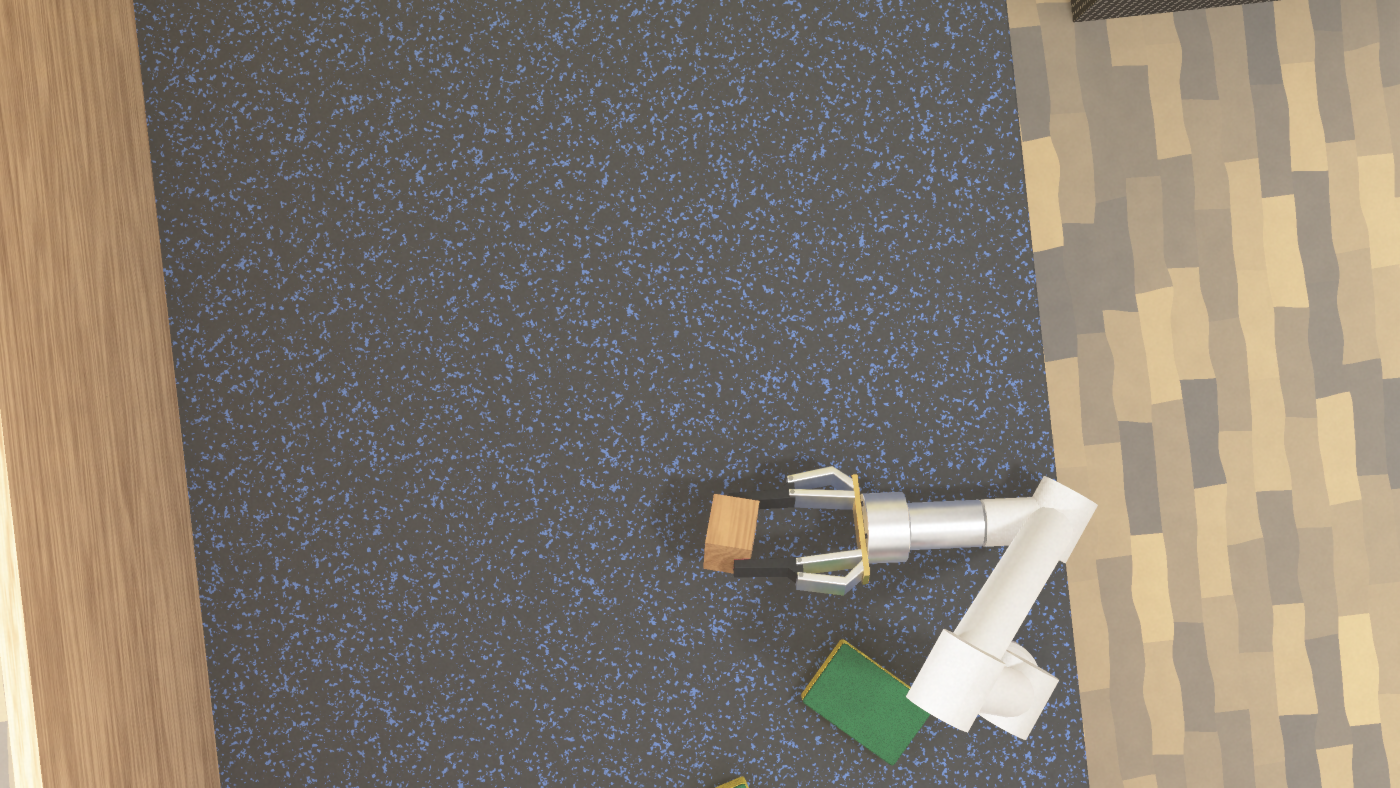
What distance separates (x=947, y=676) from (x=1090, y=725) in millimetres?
1039

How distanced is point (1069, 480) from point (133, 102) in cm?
129.5

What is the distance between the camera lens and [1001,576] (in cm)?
167.7

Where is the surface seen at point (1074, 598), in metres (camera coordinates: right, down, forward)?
(0.495, 0.270, 2.504)

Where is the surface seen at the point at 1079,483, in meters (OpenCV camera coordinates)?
(0.501, 0.118, 2.503)

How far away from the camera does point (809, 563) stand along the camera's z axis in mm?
1774

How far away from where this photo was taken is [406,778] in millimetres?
1884

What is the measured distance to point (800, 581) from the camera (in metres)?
1.768

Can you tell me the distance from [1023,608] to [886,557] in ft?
0.566

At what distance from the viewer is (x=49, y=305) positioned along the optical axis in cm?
152.7

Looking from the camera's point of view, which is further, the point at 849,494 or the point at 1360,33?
the point at 1360,33

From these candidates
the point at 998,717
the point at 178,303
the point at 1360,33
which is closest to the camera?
the point at 998,717

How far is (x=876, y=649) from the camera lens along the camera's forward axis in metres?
1.886

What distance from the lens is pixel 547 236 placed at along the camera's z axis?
1.879 m

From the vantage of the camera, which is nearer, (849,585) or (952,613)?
(849,585)

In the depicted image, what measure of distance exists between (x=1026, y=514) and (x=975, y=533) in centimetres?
5.2

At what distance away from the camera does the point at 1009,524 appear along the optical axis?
1.793 meters

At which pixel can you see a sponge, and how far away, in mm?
[865,702], 1853 mm
